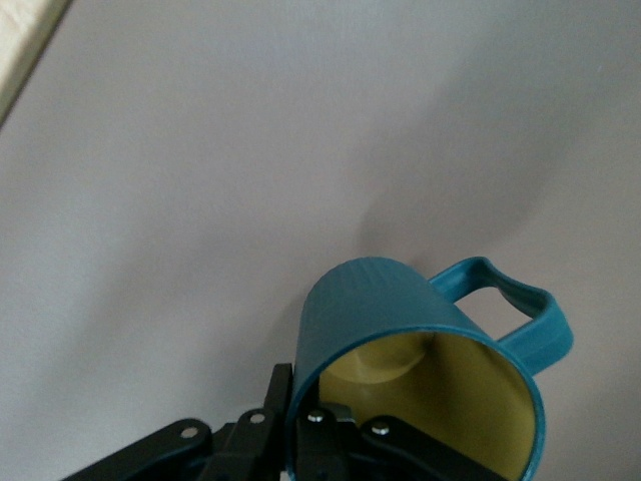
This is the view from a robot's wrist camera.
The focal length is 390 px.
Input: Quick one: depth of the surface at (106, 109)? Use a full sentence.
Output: The distance between the lens and the surface at (106, 109) is 25.4 centimeters.
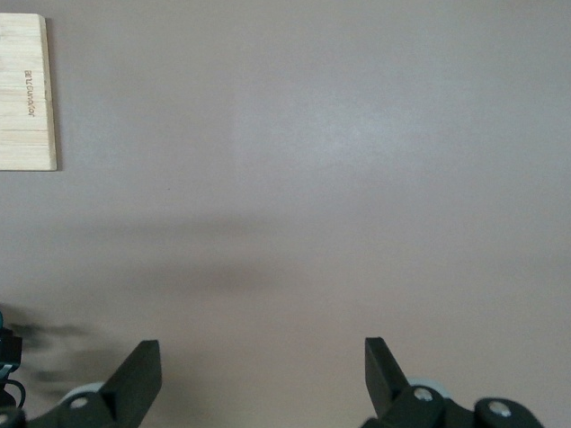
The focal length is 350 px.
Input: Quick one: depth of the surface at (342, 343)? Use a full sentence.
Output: The distance between the lens and the surface at (342, 343) is 62.4 centimeters.
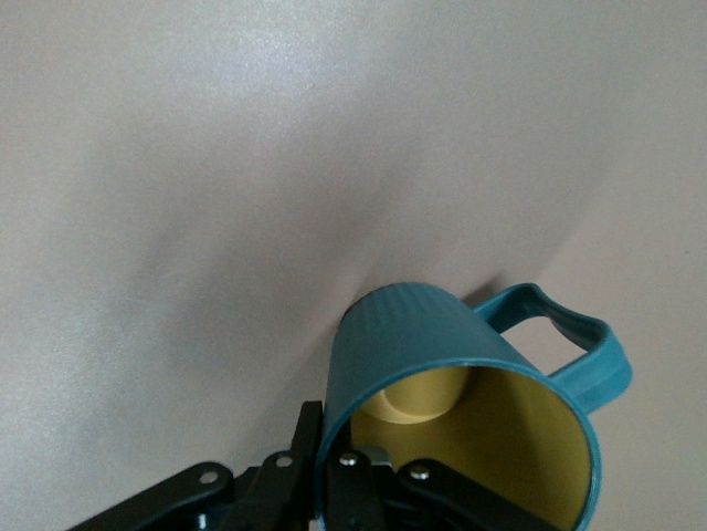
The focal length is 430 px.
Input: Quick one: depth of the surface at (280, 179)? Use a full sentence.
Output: The distance between the lens and the surface at (280, 179) is 18.9 centimeters.
